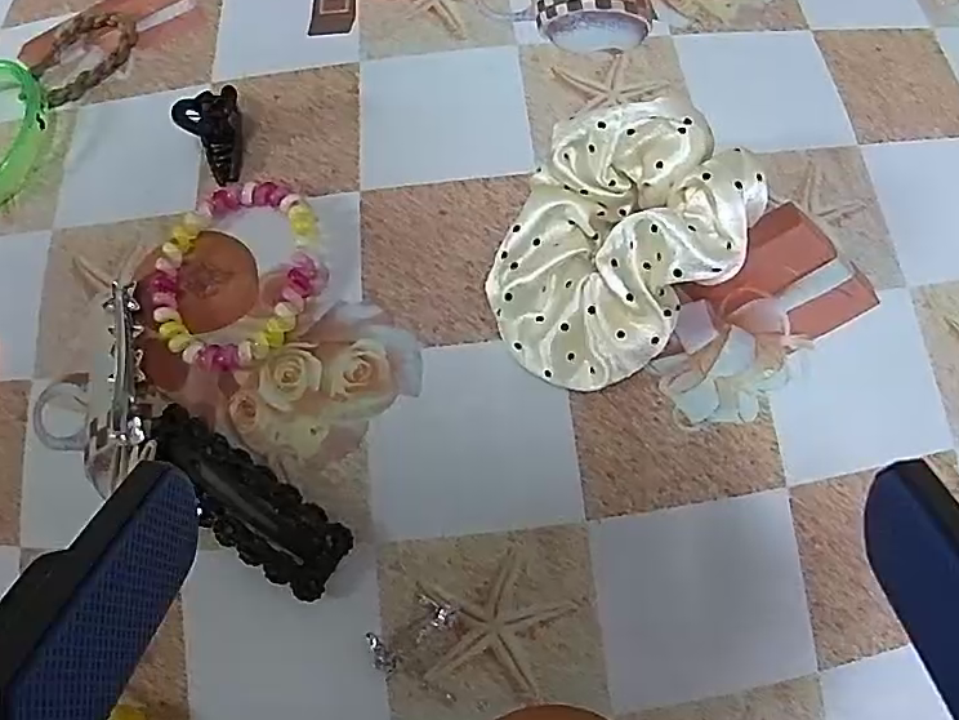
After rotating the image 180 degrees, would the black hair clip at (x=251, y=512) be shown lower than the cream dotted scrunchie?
No.
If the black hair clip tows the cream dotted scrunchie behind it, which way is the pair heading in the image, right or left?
Left.
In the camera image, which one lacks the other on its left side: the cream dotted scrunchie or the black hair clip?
The black hair clip.
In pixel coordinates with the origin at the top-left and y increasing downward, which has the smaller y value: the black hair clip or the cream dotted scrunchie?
The cream dotted scrunchie.
